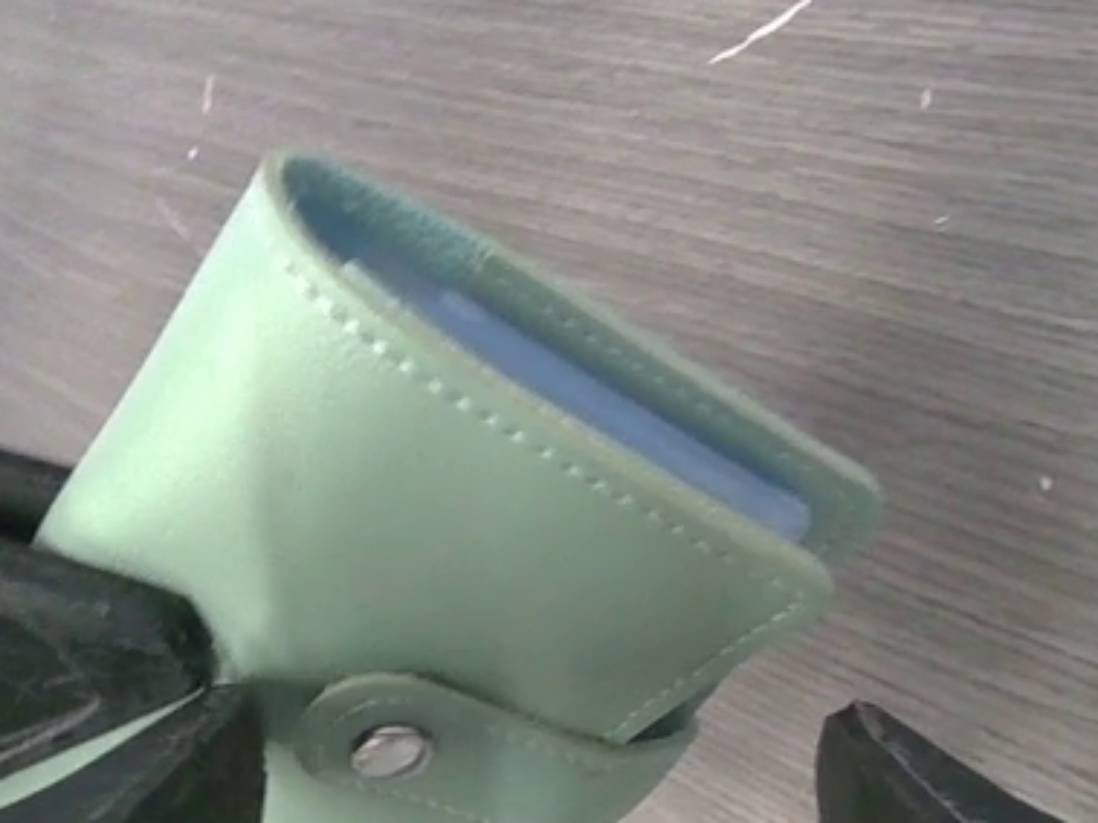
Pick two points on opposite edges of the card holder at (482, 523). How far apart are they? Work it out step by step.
Actual span ≈ 7.5 cm
Edge pixels: (98, 436), (659, 781)
Span in the image = √((659 - 98)² + (781 - 436)²) = 659 px
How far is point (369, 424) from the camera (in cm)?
12.1
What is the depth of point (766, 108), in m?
0.259
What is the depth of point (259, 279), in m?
0.115
